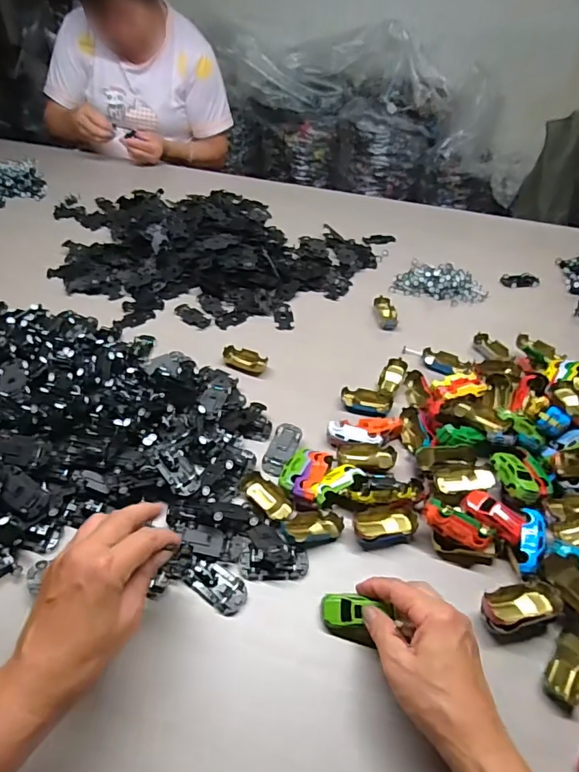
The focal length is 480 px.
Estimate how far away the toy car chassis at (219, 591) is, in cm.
43.8
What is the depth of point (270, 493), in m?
0.494
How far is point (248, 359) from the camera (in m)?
0.643
